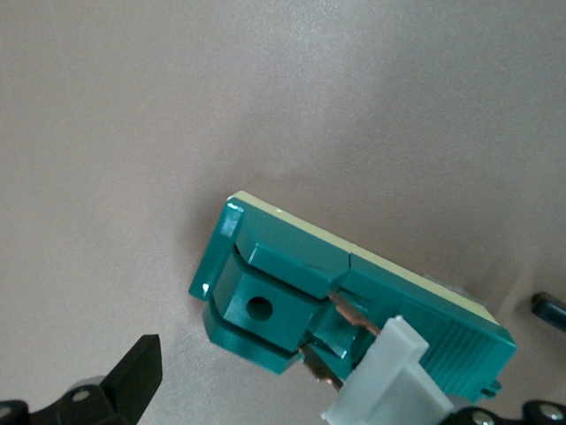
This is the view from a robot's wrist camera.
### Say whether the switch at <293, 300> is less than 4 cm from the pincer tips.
no

